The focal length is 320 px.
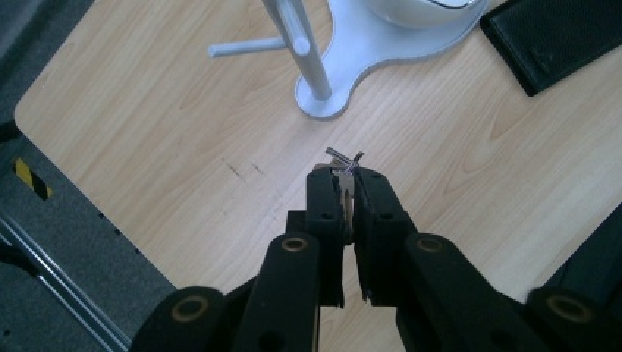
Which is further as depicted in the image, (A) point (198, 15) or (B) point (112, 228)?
(B) point (112, 228)

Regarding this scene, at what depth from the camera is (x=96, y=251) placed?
1.057 m

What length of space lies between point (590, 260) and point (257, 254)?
33.0cm

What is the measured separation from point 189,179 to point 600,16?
1.446 ft

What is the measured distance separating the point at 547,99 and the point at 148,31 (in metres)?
0.446

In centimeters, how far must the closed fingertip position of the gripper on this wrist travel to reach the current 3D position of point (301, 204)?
23.4

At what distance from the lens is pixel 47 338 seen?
3.542 ft

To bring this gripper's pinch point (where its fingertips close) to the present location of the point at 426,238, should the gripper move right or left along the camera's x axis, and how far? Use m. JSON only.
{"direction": "right", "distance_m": 0.017}

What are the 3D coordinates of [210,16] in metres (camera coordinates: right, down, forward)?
(-0.116, -0.185, 0.369)

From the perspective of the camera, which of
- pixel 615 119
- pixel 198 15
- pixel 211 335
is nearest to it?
pixel 211 335

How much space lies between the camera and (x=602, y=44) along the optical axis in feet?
0.965

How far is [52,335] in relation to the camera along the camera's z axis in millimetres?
1077

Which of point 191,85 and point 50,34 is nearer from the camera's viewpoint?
point 191,85

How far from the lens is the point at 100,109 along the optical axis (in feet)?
1.266

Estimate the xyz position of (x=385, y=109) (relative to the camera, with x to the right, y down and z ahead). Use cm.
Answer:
(8.0, -7.0, 33.5)

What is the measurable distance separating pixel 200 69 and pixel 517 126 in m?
0.347

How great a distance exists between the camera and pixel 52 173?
1.092 m

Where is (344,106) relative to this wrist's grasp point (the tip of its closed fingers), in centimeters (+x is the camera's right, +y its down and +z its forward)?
(2.5, -7.9, 21.8)

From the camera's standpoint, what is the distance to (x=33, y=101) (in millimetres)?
400

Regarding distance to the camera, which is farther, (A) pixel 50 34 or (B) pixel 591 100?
(A) pixel 50 34

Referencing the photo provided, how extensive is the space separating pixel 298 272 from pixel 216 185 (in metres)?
0.313

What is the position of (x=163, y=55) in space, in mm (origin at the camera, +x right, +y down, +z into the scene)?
(-174, -144, 376)

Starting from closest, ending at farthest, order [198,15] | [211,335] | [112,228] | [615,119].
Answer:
[211,335], [615,119], [198,15], [112,228]

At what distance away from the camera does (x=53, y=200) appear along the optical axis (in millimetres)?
1089

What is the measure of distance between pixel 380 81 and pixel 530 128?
0.509 ft

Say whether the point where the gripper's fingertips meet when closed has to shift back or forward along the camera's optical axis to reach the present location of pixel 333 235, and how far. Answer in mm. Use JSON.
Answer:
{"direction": "back", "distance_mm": 33}

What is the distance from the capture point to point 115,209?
1.240ft
